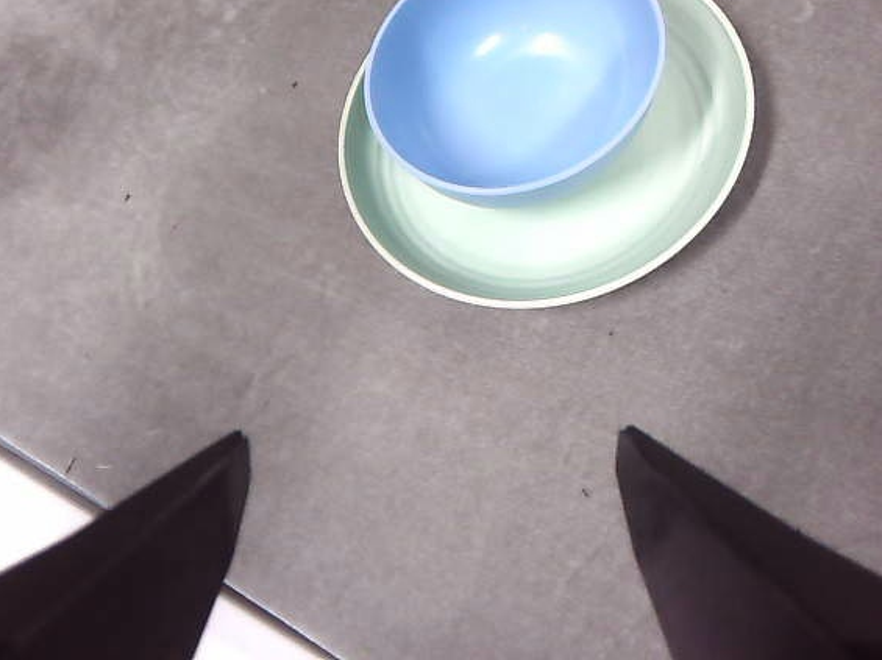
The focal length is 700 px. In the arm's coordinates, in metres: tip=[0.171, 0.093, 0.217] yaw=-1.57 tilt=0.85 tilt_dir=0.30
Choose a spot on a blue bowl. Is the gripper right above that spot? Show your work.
Blue bowl: at (515, 66)
Going straight down, the gripper lands at: (582, 541)
Error right in the picture ≈ -0.014 m
Error up in the picture ≈ 0.246 m
Picture right, in the arm's axes = (cos(yaw), sin(yaw)) = (cos(-1.57), sin(-1.57)) = (0.001, -1.000)
Picture up, in the arm's axes = (-sin(yaw), cos(yaw)) = (1.000, 0.001)
Move = error right × picture right + error up × picture up = -0.014 × (0.001, -1.000) + 0.246 × (1.000, 0.001) = (0.246, 0.014) m
Target = tip + move = (0.171, 0.093) + (0.246, 0.014) = (0.417, 0.107) m
Distance to move = √(0.246² + 0.014²) = 0.246 m
Lined up (within 0.02 m)? 0.246 ≥ 0.02, so no
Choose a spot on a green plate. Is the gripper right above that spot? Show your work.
Green plate: at (550, 253)
Going straight down, the gripper lands at: (582, 541)
Error right in the picture ≈ -0.003 m
Error up in the picture ≈ 0.130 m
Picture right, in the arm's axes = (cos(yaw), sin(yaw)) = (cos(-1.57), sin(-1.57)) = (0.001, -1.000)
Picture up, in the arm's axes = (-sin(yaw), cos(yaw)) = (1.000, 0.001)
Move = error right × picture right + error up × picture up = -0.003 × (0.001, -1.000) + 0.130 × (1.000, 0.001) = (0.130, 0.003) m
Target = tip + move = (0.171, 0.093) + (0.130, 0.003) = (0.301, 0.096) m
Distance to move = √(0.130² + 0.003²) = 0.130 m
Lined up (within 0.02 m)? 0.130 ≥ 0.02, so no
